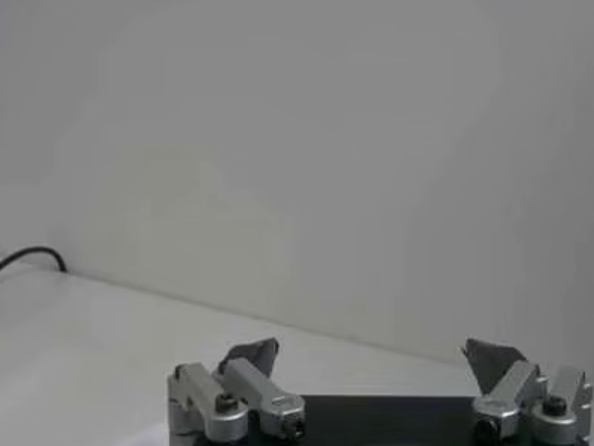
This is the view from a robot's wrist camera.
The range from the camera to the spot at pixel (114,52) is 58 centimeters.
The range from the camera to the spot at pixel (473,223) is 49 centimeters.
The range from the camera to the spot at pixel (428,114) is 48 centimeters.
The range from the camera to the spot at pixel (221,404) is 15 centimeters.
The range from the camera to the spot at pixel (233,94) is 54 centimeters.
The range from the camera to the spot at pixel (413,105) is 48 centimeters.
